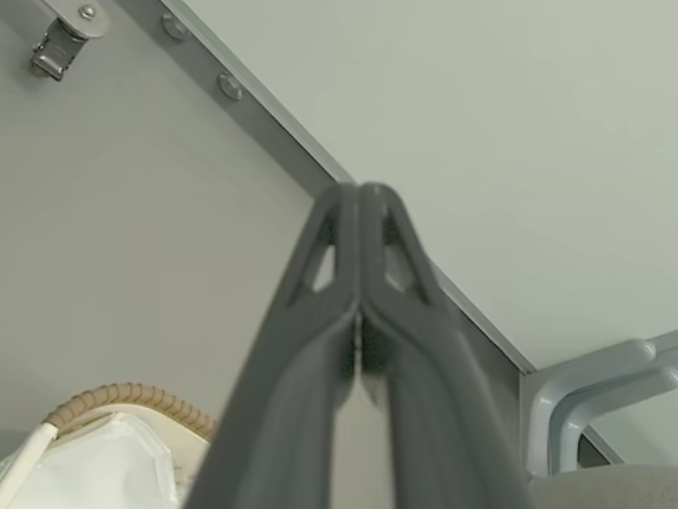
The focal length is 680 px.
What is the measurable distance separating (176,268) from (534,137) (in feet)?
1.282

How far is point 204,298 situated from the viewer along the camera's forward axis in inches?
26.53

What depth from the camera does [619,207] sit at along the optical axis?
0.744 metres

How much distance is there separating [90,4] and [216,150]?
222 mm

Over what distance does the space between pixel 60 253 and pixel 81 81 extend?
0.186 m

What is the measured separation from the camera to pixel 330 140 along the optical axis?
763 mm

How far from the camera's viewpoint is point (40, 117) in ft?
1.977

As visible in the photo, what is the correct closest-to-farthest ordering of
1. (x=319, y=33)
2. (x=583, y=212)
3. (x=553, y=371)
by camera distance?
(x=319, y=33) → (x=583, y=212) → (x=553, y=371)

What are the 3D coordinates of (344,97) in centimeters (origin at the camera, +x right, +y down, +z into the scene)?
(0.7, -17.0, 71.8)

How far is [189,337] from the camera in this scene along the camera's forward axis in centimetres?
64.5

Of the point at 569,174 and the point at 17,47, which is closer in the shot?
the point at 17,47

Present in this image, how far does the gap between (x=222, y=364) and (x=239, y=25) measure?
1.127 feet

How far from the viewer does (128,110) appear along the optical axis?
68.5 centimetres

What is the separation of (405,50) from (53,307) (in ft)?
1.326

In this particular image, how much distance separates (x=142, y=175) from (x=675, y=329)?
66.6 centimetres

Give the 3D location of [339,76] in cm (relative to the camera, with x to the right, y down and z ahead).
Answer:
(0.1, -18.9, 70.2)

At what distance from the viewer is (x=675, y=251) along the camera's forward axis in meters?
0.770

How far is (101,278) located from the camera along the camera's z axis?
596 millimetres

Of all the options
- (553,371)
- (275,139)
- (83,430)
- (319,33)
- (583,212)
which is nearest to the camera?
(83,430)

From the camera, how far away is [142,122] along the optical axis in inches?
27.14

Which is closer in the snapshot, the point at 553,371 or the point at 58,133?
the point at 58,133

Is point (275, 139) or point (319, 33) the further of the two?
point (275, 139)

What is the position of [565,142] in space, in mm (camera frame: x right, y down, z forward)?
(238, -118, 699)
